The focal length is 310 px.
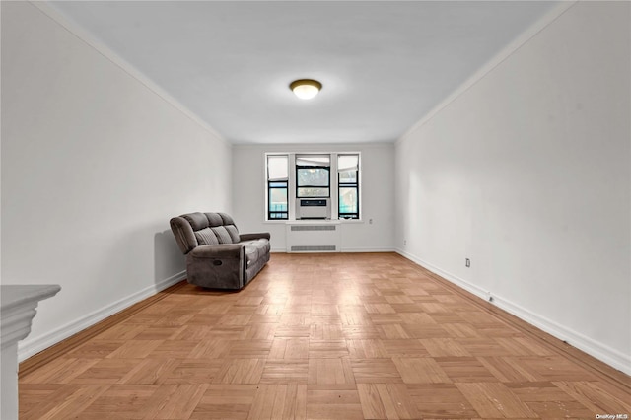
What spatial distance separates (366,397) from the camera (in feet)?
5.44

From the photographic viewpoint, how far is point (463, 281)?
3.87 meters

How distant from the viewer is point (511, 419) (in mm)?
1468

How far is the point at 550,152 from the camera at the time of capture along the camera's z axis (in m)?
2.48

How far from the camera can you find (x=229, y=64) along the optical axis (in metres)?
3.31

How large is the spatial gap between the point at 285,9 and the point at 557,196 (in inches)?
103

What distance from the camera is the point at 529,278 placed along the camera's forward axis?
2.71m

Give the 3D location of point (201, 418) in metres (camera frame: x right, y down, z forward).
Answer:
(-0.56, 1.02, 1.50)

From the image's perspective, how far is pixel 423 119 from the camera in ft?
17.4

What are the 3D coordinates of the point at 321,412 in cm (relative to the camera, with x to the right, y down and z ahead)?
(3, 102, 154)

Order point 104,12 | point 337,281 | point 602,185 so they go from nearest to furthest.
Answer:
point 602,185 → point 104,12 → point 337,281

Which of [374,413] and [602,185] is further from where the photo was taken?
[602,185]

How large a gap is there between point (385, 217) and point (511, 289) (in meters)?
4.45

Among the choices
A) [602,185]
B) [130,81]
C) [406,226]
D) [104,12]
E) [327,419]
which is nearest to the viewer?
[327,419]

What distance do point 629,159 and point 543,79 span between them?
1.02 m

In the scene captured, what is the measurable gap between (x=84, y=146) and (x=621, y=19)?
4064 millimetres

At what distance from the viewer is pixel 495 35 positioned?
2793 mm

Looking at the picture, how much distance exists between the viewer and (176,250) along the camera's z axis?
14.5 feet

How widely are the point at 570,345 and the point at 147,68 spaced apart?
184 inches

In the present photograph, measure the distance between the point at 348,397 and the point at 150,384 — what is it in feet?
3.82

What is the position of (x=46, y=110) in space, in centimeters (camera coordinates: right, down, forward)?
(-204, -75, 232)

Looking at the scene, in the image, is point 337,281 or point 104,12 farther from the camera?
point 337,281

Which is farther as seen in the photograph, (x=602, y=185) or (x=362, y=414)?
(x=602, y=185)
